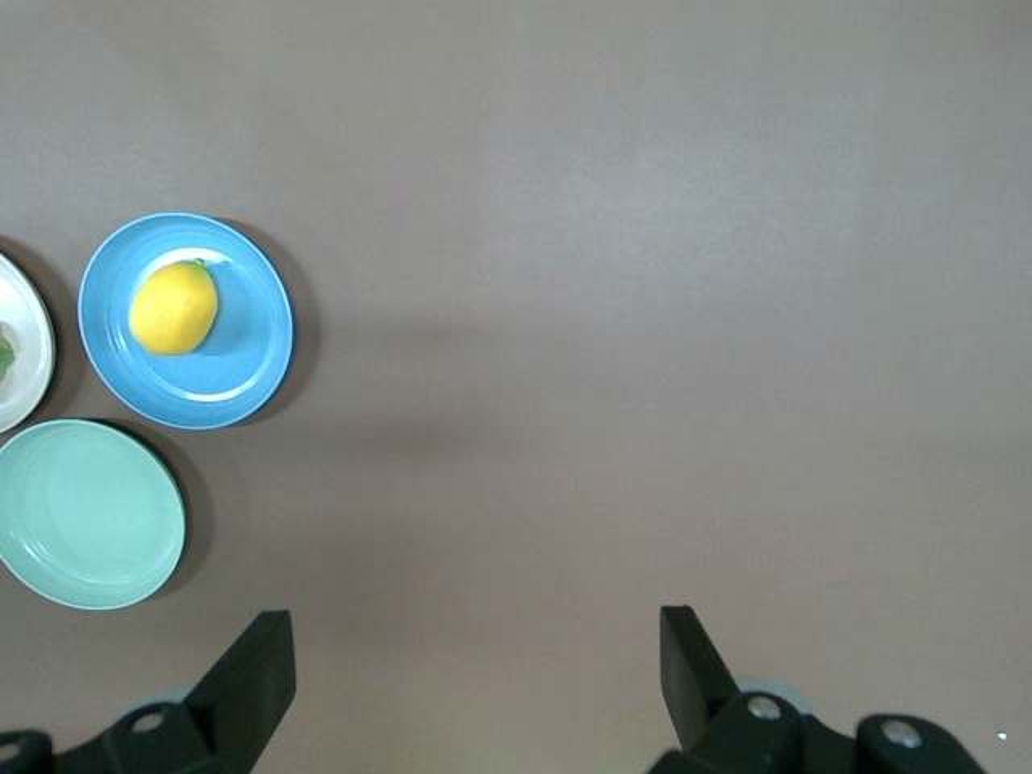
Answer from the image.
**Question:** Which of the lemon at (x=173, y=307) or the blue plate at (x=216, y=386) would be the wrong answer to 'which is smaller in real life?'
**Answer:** the blue plate

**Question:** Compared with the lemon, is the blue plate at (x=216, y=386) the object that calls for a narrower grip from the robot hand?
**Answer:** no

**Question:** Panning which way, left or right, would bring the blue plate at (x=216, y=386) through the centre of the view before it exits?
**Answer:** left

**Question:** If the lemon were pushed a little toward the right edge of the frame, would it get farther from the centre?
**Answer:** no

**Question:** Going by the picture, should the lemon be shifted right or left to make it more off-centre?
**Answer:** left

